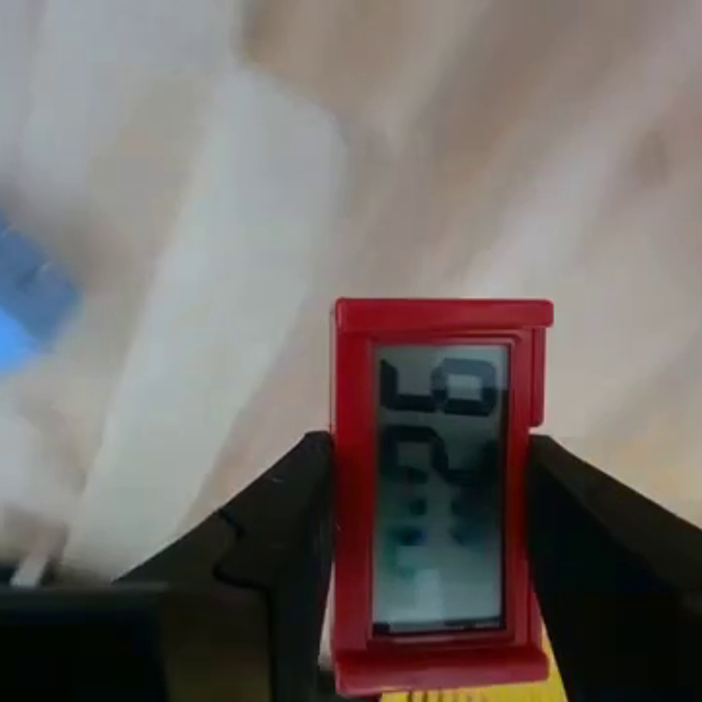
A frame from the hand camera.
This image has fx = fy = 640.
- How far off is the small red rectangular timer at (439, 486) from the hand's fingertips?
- around 1.0 cm
